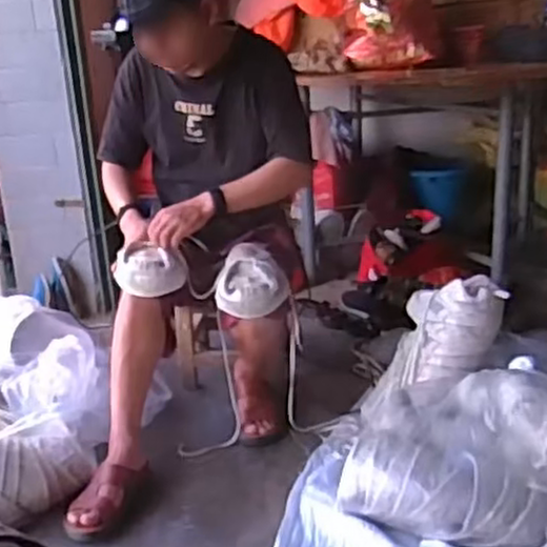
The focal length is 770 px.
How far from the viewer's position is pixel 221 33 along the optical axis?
172.6 centimetres

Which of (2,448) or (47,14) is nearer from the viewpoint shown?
(2,448)

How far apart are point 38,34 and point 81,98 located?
241 millimetres

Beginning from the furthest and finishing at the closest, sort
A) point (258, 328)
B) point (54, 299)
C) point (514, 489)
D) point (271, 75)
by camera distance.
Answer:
1. point (54, 299)
2. point (258, 328)
3. point (271, 75)
4. point (514, 489)

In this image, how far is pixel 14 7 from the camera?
97.00 inches

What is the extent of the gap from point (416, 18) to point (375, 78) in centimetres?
22.6

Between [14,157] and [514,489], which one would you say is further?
[14,157]

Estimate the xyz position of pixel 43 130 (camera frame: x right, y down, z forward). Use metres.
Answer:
(-0.787, -0.487, 2.614)

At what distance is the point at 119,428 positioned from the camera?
1.658 m

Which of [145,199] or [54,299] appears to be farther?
[54,299]

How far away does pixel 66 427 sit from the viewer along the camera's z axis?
163.8cm

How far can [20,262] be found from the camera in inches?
110.83

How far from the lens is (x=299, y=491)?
64.42 inches

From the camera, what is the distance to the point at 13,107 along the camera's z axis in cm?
258.8

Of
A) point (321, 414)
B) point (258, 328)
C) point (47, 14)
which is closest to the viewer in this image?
point (258, 328)

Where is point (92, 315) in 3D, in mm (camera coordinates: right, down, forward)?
(-666, 153, 2798)

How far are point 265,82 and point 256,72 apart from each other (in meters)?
0.032

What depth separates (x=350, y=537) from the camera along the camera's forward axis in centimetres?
148.1

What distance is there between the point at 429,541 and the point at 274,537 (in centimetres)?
29.6

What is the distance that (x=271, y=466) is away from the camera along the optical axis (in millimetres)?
1771

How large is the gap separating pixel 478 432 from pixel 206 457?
66.2 cm

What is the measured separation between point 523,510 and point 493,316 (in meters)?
0.437

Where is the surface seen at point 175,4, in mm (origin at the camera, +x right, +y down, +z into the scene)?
(-204, -557, 1597)
